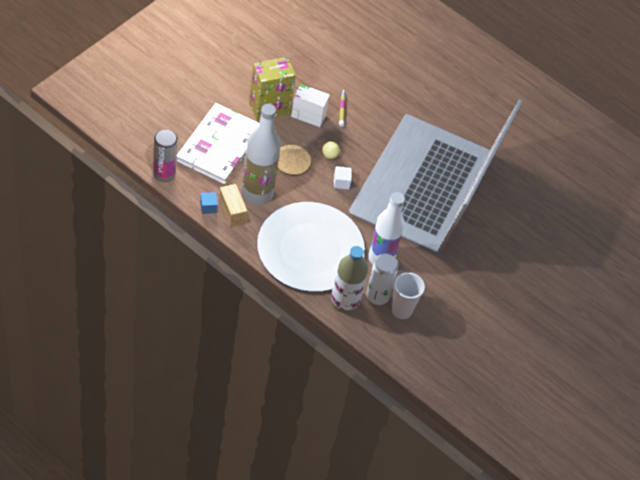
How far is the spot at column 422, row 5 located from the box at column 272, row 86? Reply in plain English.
Around 0.58 m, point to point.
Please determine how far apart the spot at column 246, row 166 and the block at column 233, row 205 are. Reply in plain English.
I'd say 0.09 m.
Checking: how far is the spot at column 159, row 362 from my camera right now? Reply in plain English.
Roughly 3.14 m.
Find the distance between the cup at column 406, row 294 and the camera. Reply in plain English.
Its depth is about 3.33 m.
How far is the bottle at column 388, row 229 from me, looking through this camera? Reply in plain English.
3.28 m from the camera.
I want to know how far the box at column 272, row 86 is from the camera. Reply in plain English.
Somewhere near 3.51 m.
